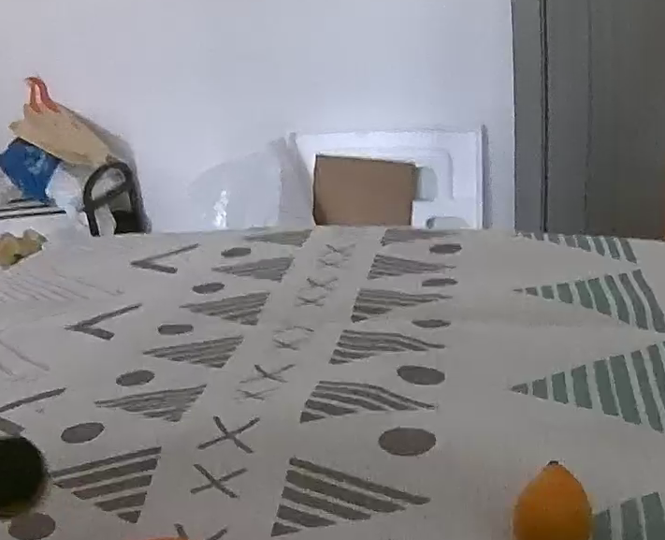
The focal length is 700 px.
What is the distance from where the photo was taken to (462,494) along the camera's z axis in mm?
210

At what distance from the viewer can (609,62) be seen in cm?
142.2

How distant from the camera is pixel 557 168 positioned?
1550 mm

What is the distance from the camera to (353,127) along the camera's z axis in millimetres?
1673

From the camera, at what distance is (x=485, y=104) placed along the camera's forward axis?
1557mm

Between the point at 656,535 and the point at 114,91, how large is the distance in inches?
72.95

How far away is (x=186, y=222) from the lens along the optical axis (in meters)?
1.769

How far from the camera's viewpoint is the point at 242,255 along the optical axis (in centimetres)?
42.7

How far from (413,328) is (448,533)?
0.421 feet

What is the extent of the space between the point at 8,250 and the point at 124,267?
1.569 meters

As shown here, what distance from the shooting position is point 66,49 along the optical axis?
1.791 metres

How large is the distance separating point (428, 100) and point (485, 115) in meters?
0.135

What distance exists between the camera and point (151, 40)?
1721mm

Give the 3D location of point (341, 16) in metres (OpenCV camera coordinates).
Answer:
(0.017, -0.599, 1.571)

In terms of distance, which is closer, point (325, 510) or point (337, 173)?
point (325, 510)

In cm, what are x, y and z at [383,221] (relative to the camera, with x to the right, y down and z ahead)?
(12.2, -11.8, 167.2)

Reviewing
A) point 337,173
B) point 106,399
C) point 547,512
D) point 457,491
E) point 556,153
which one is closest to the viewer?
point 547,512

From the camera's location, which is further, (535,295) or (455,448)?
(535,295)

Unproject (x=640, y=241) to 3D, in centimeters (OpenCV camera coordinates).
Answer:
(18.3, -2.2, 39.3)

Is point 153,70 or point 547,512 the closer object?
point 547,512

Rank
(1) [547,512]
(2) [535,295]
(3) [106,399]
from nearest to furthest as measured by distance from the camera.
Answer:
(1) [547,512] < (3) [106,399] < (2) [535,295]

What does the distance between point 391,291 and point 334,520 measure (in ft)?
0.536

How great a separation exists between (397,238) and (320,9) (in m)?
1.303
